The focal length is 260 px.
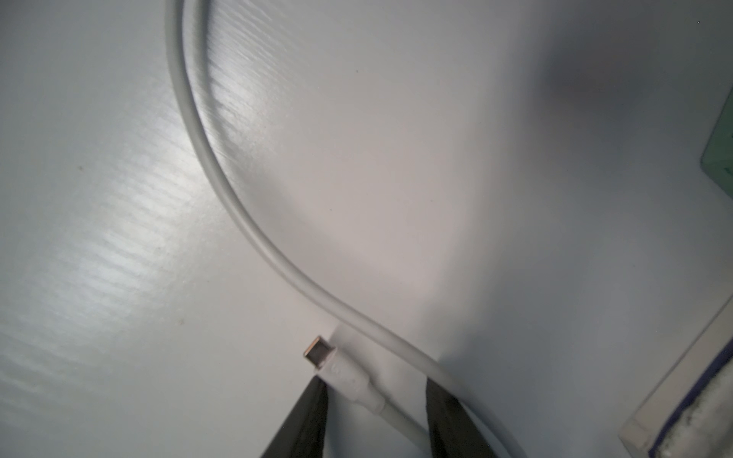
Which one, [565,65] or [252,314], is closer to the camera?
[252,314]

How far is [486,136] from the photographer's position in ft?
0.385

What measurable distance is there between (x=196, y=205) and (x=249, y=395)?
0.068 meters

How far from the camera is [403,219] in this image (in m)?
0.108

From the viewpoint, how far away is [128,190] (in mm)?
89

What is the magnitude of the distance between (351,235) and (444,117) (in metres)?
0.063

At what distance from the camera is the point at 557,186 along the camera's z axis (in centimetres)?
12.5

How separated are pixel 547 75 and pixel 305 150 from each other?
12.1 cm

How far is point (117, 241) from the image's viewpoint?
0.088 metres

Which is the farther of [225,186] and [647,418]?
[647,418]

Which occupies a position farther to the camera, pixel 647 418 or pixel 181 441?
pixel 647 418

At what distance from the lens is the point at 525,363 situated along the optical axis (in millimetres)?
119

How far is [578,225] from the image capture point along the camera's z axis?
0.127 m

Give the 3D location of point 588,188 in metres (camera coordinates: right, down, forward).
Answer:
(0.109, -0.023, 0.128)

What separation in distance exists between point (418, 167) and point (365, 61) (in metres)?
0.046

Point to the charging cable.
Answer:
(221, 190)

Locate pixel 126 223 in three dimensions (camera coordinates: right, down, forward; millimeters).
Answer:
(-84, -5, 89)

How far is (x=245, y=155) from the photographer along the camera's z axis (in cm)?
9.7
